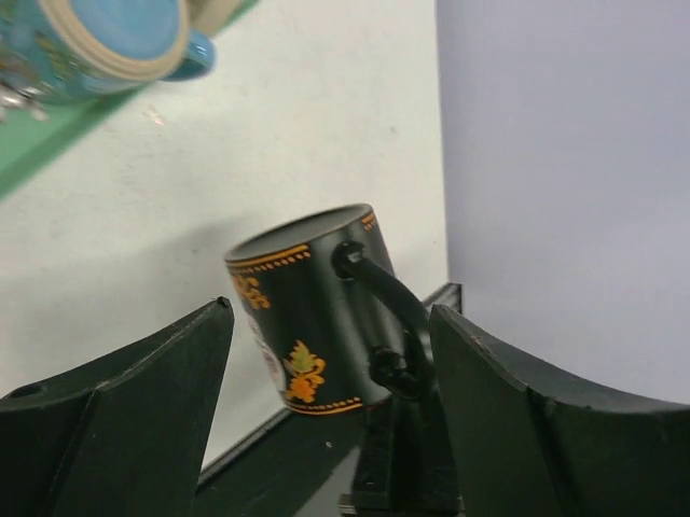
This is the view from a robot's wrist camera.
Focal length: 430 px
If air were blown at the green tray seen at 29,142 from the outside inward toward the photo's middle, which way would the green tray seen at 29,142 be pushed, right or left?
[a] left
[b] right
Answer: b
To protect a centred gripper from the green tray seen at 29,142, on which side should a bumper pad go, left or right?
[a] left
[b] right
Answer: a
